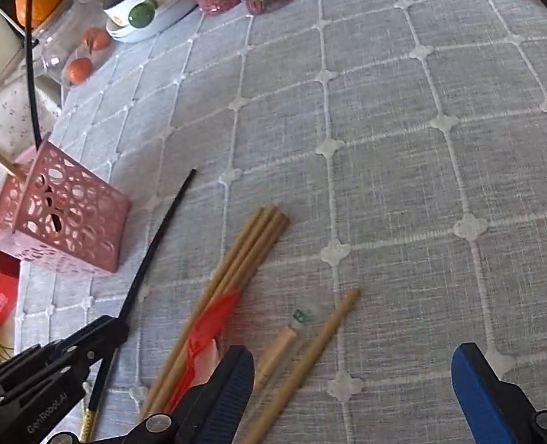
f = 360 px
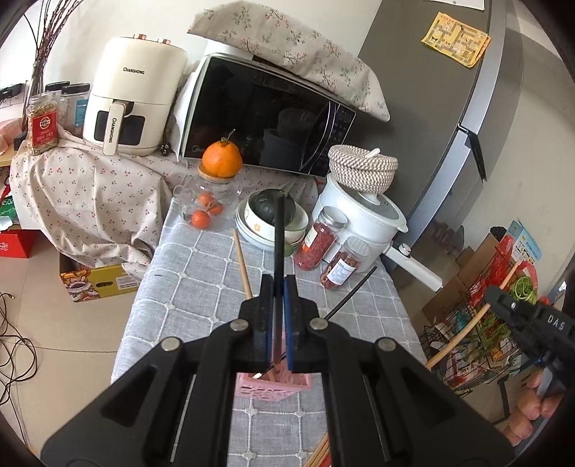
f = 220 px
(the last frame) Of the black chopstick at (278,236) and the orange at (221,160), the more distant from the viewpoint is the orange.
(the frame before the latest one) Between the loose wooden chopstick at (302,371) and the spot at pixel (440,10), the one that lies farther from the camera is the spot at pixel (440,10).
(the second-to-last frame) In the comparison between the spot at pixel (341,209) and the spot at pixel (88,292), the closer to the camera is the spot at pixel (341,209).
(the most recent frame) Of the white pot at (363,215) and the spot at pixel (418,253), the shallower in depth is the white pot at (363,215).
